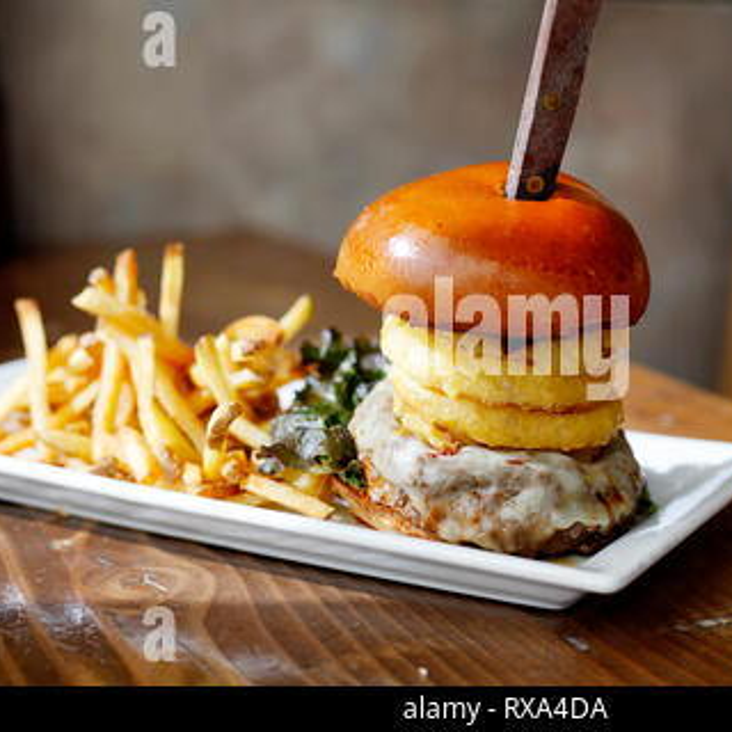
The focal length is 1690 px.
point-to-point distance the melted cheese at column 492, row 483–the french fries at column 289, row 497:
8 cm.
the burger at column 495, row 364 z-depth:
58 cm.
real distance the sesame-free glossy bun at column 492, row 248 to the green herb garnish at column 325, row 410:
12 cm.
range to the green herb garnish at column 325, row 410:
65 cm.
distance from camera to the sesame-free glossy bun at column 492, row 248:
57 cm.
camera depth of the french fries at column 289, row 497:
60 cm.
